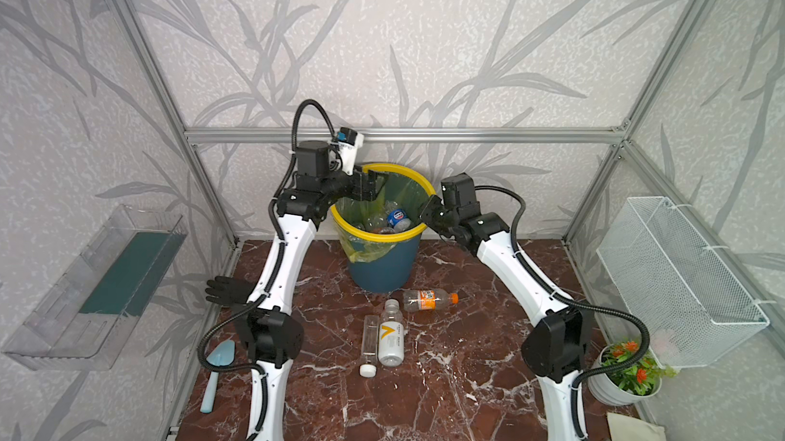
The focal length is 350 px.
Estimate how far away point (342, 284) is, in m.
1.12
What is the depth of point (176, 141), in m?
0.96
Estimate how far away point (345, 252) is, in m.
0.92
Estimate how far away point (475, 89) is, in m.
0.91
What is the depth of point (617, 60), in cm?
85.1
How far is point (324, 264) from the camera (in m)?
1.17
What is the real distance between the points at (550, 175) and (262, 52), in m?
0.88
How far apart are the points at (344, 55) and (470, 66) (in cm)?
30.5
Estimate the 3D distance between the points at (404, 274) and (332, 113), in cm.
51.3
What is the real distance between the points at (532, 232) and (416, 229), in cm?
63.7
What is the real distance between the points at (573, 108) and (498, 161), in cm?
22.9
